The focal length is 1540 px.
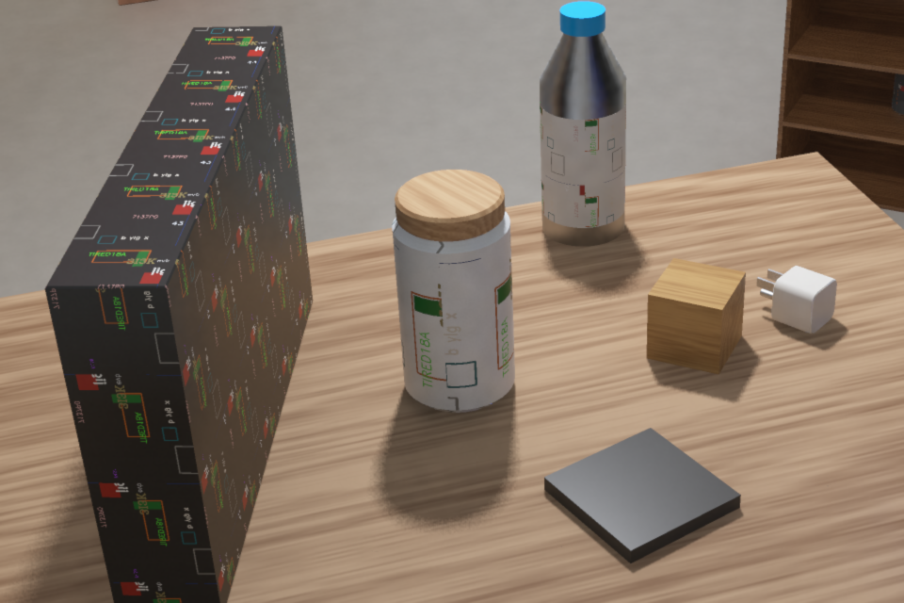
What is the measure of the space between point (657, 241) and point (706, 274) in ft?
0.438

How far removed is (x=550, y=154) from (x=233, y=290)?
325mm

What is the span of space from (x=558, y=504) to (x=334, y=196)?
2238 mm

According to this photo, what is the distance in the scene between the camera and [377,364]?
3.178 feet

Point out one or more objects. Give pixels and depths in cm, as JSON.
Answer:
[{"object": "charger", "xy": [799, 298], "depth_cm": 96.2}, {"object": "block", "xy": [695, 316], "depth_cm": 92.7}]

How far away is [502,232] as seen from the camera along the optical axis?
2.857 ft

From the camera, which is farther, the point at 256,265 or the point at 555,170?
the point at 555,170

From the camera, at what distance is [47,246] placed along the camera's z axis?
2925 millimetres

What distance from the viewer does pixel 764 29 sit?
3.652 meters

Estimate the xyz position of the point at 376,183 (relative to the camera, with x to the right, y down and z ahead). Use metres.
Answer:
(-0.151, -0.236, 3.080)

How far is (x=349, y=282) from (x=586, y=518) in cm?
29.9

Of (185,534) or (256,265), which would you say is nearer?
(185,534)

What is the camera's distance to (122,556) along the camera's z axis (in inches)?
30.05

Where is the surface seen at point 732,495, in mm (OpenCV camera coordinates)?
(151, 104, 830)

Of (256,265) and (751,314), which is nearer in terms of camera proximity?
(256,265)

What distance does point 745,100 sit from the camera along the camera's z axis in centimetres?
332.5

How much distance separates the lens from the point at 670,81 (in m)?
3.427

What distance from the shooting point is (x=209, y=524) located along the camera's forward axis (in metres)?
0.753
